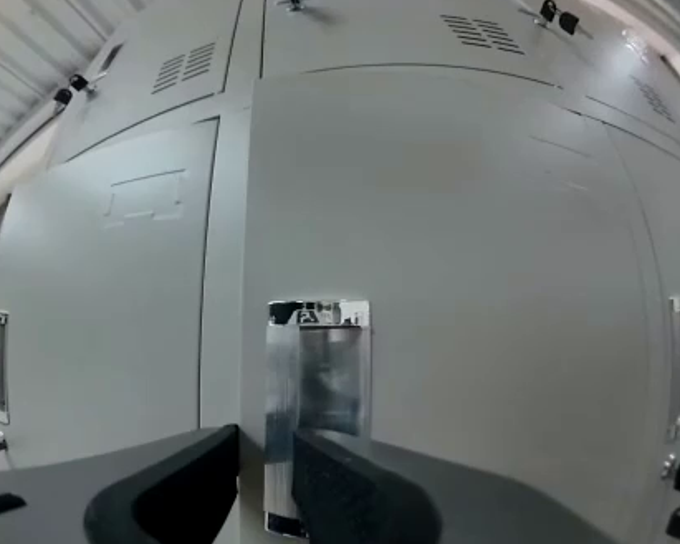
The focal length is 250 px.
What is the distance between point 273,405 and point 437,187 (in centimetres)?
14.1

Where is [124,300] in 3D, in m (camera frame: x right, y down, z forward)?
(-0.131, 0.015, 0.116)

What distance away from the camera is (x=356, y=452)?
7.3 centimetres

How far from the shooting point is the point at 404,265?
0.439 feet

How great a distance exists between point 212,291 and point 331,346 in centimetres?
6.9

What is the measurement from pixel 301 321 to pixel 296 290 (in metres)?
0.018

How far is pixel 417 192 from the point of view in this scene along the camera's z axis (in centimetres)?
14.7

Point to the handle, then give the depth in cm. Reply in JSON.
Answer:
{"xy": [320, 372], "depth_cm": 11.4}

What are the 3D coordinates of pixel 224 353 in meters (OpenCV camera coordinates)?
(-0.058, 0.041, 0.113)

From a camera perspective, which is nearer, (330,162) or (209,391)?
(209,391)

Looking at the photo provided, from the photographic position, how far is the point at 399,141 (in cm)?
14.5

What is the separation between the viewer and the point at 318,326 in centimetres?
11.9

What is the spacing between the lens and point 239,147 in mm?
148

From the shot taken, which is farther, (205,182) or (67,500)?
(205,182)

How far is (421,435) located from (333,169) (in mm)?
149

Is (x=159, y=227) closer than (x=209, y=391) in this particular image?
No

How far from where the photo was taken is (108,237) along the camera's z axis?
5.01 inches

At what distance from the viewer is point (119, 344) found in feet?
0.355
